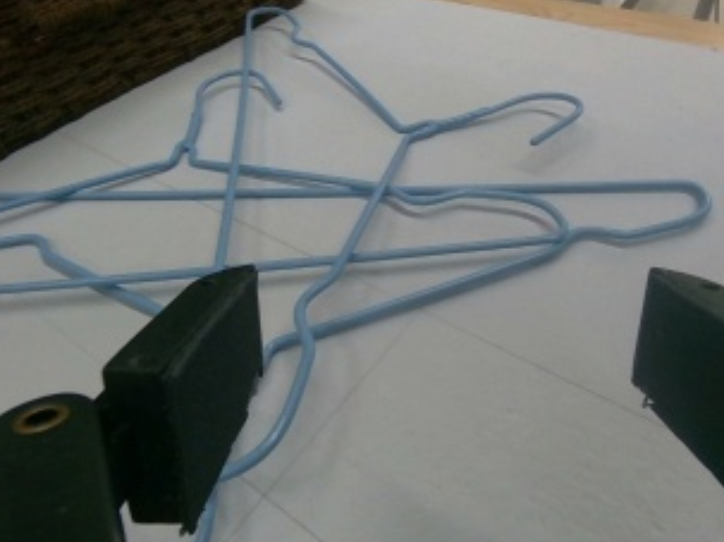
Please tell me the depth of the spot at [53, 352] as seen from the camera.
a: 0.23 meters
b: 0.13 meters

a

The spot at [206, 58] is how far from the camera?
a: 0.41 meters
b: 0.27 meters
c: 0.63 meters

a

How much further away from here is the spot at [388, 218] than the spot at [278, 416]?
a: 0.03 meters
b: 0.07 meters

b

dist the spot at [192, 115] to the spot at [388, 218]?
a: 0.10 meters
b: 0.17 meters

b

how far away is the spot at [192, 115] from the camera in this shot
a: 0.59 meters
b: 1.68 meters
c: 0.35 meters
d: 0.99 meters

c

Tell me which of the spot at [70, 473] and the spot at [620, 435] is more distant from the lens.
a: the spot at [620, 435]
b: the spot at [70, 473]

a

